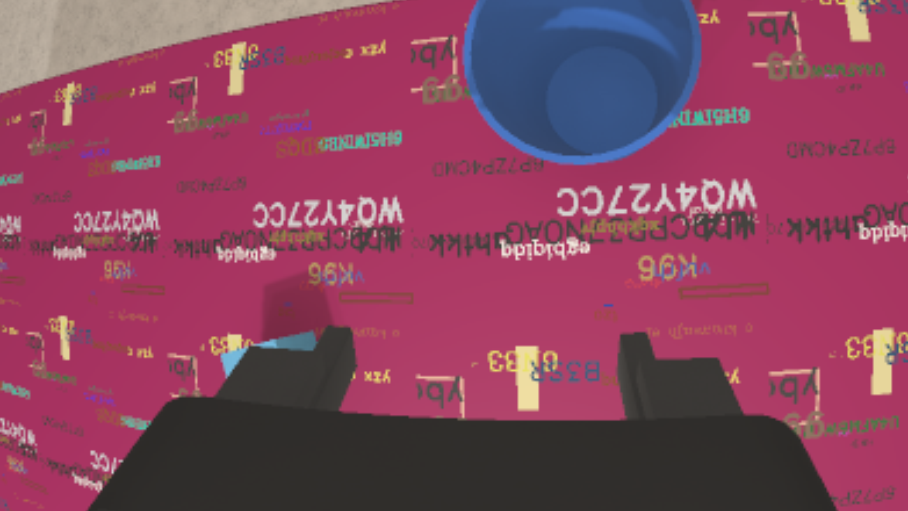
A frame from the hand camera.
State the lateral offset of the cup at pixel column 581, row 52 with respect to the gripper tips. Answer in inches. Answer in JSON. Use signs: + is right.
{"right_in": 1.4}
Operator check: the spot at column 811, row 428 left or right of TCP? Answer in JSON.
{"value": "right"}
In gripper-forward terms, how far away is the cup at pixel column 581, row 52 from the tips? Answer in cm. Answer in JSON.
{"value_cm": 19.2}
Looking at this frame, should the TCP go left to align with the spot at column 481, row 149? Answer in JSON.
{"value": true}
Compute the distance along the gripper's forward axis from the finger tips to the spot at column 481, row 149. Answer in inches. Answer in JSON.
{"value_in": 7.3}
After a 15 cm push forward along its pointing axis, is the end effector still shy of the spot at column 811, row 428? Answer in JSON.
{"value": false}
